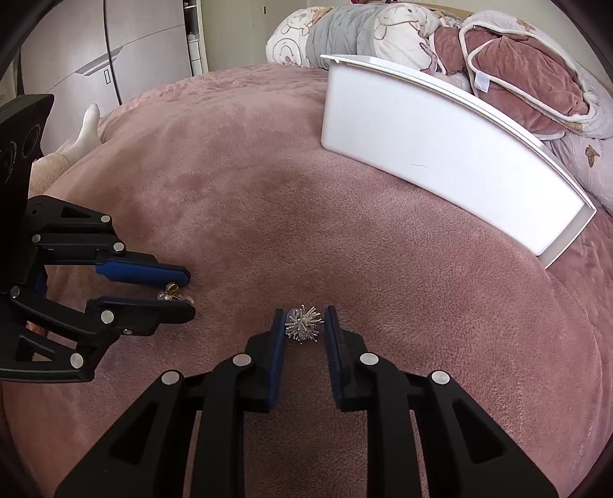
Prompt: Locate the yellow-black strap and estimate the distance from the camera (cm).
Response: I can't spot any yellow-black strap.

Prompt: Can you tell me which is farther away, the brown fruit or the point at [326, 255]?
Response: This image doesn't seem to have a brown fruit in it.

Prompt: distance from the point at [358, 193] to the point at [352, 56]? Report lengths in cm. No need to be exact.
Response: 16 cm.

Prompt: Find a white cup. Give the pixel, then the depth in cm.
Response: I can't spot any white cup.

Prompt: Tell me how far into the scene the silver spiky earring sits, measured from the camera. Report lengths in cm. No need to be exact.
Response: 12 cm.

